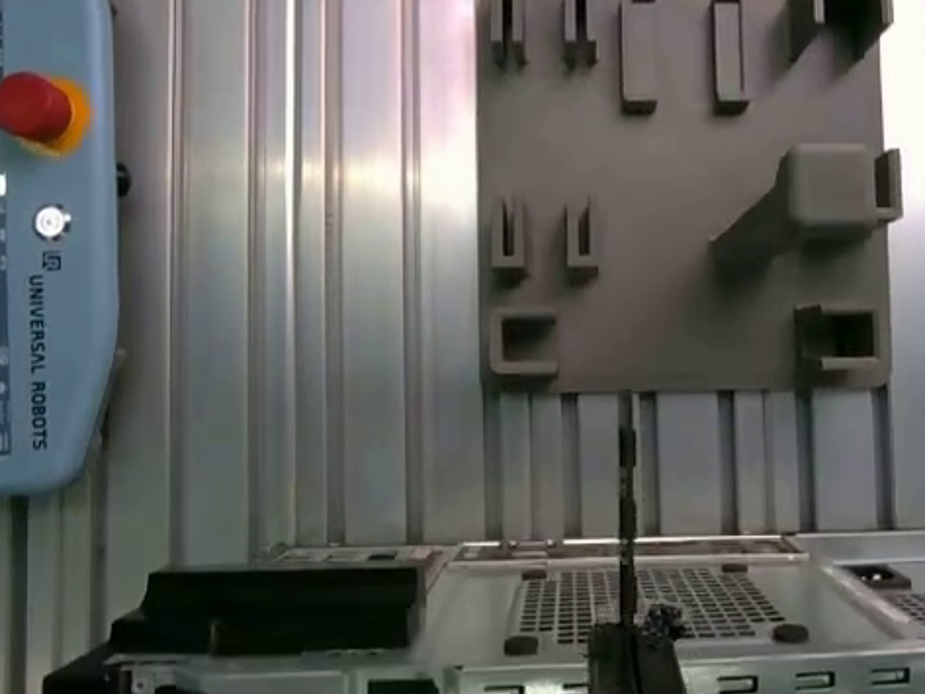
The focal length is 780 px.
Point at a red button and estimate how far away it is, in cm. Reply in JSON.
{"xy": [32, 110], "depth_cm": 33.5}
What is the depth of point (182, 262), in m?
0.393
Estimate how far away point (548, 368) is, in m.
0.350
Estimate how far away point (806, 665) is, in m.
0.219
